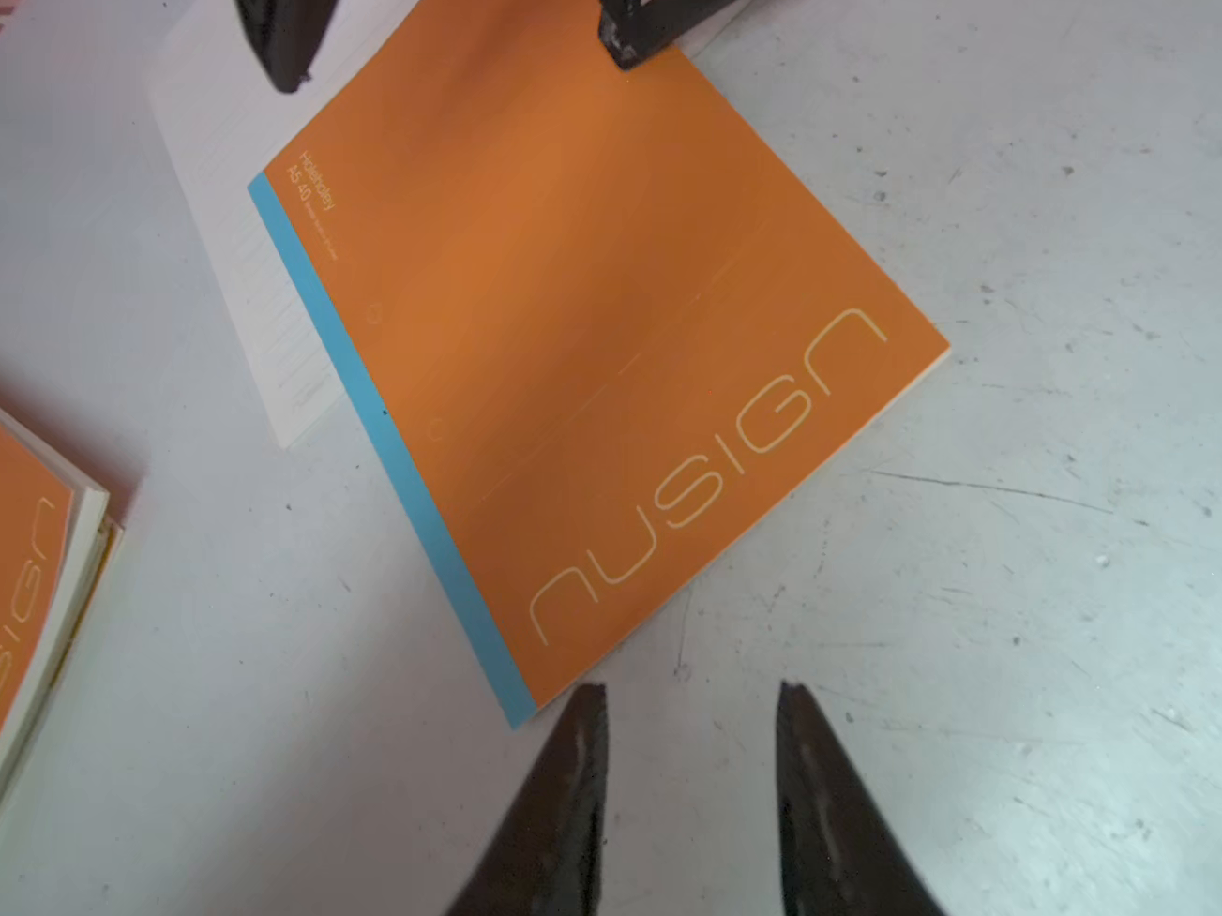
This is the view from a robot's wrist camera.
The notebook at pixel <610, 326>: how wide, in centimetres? 15.3 centimetres
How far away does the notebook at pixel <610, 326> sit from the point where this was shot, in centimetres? 18.9 centimetres
